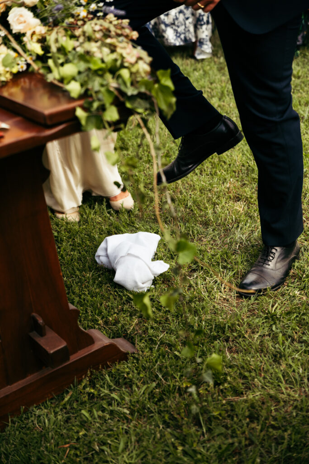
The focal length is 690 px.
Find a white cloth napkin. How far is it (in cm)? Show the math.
Pixel: (131, 258)
Endpoints: (101, 244), (161, 273)
Apparent size = √((161 − 101)² + (273 − 244)²) = 67 px
Physical size ≈ 18.9 cm
Depth = focal length × physical size ÷ apparent size = 690 × 18.9 ÷ 67 = 194.6 cm
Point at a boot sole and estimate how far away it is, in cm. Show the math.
Pixel: (203, 159)
Endpoints: (156, 184), (243, 136)
Apparent size = √((243 − 156)² + (184 − 136)²) = 99 px
Physical size ≈ 30.5 cm
Depth = focal length × physical size ÷ apparent size = 690 × 30.5 ÷ 99 = 212.6 cm
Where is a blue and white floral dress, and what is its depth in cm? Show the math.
Pixel: (184, 30)
Endpoints: (152, 20), (210, 37)
Apparent size = √((210 − 152)² + (37 − 20)²) = 60 px
Physical size ≈ 31.6 cm
Depth = focal length × physical size ÷ apparent size = 690 × 31.6 ÷ 60 = 363.4 cm
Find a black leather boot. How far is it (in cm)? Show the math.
Pixel: (201, 149)
Endpoints: (156, 180), (236, 125)
Apparent size = √((236 − 156)² + (180 − 125)²) = 97 px
Physical size ≈ 29.9 cm
Depth = focal length × physical size ÷ apparent size = 690 × 29.9 ÷ 97 = 212.7 cm
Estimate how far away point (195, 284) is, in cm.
193.5
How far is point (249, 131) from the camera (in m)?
1.80
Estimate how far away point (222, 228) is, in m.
2.15
